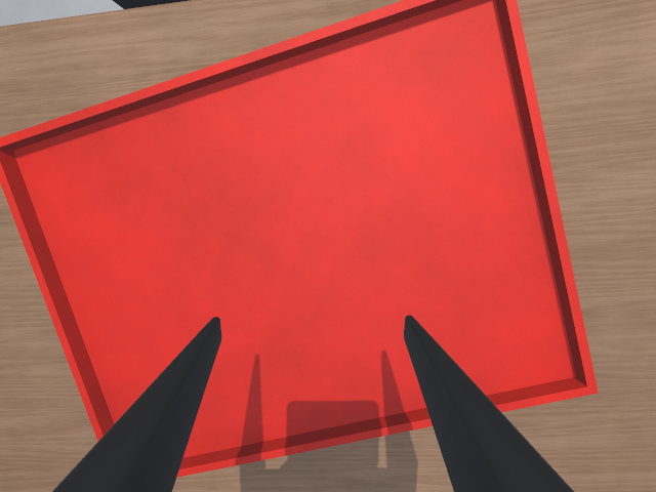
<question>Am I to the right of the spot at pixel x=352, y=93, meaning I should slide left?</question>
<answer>no</answer>
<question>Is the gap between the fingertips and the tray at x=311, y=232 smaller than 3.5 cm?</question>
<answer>no</answer>
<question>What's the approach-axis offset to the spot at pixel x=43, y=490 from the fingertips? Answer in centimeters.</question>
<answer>7.4 cm</answer>
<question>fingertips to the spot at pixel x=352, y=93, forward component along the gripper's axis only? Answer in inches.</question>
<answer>3.9 in</answer>
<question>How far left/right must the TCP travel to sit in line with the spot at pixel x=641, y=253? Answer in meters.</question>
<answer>right 0.180 m</answer>
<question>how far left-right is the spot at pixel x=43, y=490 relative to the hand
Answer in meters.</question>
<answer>left 0.191 m</answer>
